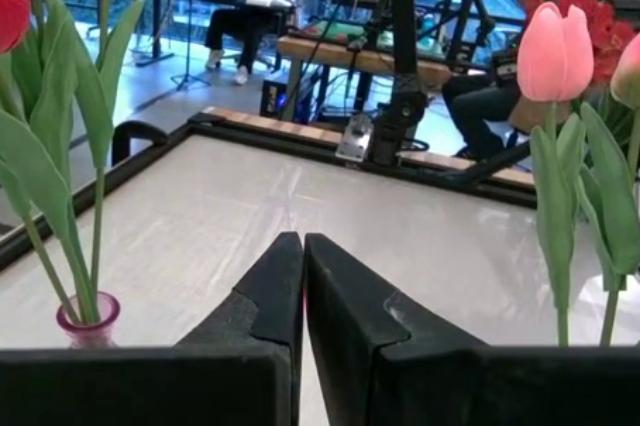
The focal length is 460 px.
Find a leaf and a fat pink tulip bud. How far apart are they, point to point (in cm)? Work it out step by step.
Leaf: pixel (623, 230), depth ≈ 24.8 cm
Fat pink tulip bud: pixel (554, 50), depth ≈ 21.6 cm
Difference in the image plane ≈ 10.8 cm
Depth difference = 24.8 - 21.6 = 3.2 cm
Distance = sqrt(difference in the image plane^2 + depth difference^2) = sqrt(10.8^2 + 3.2^2) = 11.3 cm
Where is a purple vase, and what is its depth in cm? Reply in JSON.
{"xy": [90, 336], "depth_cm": 27.6}
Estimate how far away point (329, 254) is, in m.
0.091
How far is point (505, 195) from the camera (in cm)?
77.1
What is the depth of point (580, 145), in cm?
25.4
